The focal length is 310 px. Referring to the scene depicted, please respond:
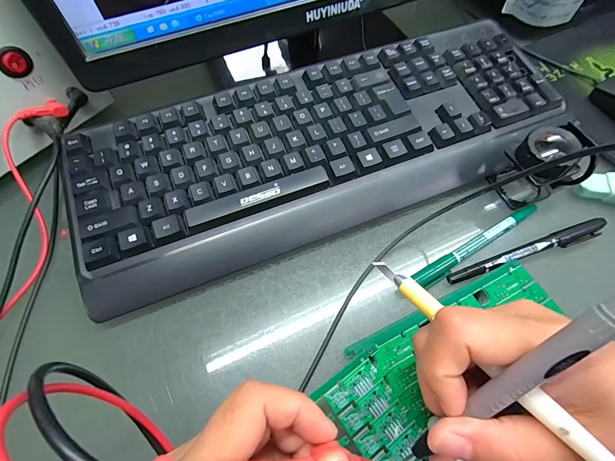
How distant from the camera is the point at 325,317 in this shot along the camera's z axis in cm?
22.7

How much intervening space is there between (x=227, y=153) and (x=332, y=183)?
3.47 inches

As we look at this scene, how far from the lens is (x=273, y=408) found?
0.125 metres

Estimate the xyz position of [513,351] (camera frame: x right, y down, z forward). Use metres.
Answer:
(0.078, 0.046, 0.119)

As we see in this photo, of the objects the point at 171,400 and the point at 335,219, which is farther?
the point at 335,219

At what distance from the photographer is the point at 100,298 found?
0.221 m

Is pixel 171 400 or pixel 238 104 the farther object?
pixel 238 104

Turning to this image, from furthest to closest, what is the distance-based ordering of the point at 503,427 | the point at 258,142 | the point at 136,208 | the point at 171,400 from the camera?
the point at 258,142 → the point at 136,208 → the point at 171,400 → the point at 503,427

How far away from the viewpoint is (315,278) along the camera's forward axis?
0.241m

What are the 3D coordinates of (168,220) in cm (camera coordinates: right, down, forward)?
(-10.2, -0.8, 23.1)

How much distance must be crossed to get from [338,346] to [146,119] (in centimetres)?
23.9

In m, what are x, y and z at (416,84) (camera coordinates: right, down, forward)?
(0.100, -0.134, 0.287)

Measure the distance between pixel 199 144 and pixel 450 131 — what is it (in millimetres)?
211

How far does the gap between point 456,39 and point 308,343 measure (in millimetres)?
332

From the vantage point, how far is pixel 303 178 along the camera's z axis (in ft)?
0.813

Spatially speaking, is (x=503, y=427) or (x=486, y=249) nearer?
(x=503, y=427)

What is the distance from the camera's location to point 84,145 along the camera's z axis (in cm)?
25.3

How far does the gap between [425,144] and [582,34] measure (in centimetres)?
32.1

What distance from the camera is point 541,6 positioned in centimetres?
35.1

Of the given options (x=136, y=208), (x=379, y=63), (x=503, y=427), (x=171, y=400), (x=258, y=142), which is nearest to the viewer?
(x=503, y=427)

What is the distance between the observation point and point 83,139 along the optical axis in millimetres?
255

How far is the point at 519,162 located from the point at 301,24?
0.714ft

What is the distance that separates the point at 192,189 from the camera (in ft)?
0.788
